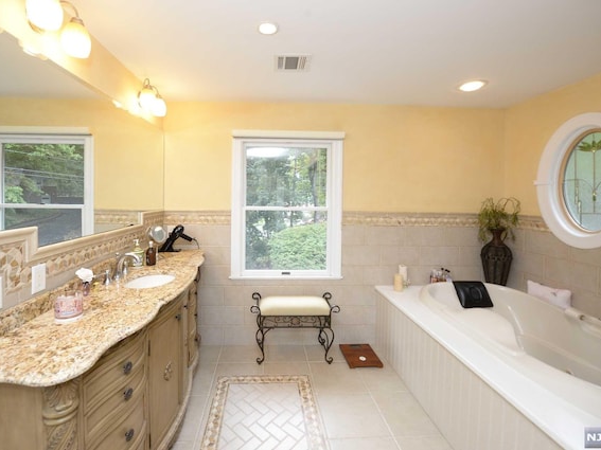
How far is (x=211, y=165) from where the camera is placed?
290 centimetres

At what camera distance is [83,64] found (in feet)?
5.56

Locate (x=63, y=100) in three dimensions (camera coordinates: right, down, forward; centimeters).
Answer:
(-128, -67, 159)

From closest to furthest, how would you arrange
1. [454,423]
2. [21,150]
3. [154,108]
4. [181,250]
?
[21,150] < [454,423] < [154,108] < [181,250]

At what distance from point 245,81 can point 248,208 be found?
1.15m

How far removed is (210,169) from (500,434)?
2800mm

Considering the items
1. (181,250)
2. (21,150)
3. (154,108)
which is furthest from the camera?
(181,250)

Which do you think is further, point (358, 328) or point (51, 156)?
point (358, 328)

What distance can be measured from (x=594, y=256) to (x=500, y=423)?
1664 millimetres

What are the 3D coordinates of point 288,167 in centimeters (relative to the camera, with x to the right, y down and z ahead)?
(-12, -58, 303)

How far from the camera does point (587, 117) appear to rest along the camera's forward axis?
233cm

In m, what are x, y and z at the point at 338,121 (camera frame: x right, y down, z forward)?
(0.37, -1.03, 2.97)

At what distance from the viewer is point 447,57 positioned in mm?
2070

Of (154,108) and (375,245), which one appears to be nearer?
(154,108)

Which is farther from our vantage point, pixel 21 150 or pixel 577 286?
pixel 577 286

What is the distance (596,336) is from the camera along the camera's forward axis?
2.05 meters

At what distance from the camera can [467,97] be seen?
111 inches

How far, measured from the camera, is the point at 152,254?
233 cm

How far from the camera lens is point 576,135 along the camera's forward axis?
2485 mm

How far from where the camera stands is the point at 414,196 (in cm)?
308

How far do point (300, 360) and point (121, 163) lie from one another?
2.22 meters

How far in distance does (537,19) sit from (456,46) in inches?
15.9

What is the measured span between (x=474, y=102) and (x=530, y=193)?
101 centimetres
